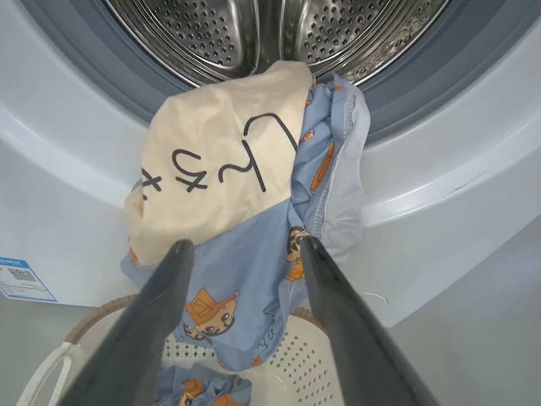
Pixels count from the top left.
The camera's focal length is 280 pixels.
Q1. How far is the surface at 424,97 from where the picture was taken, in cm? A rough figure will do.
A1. Close to 20 centimetres.

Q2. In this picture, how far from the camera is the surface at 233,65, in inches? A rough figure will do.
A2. Looks like 20 inches.

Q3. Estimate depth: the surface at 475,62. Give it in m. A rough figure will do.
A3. Roughly 0.18 metres.

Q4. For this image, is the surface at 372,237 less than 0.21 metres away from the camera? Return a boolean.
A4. False

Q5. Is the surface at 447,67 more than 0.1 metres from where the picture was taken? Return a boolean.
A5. True

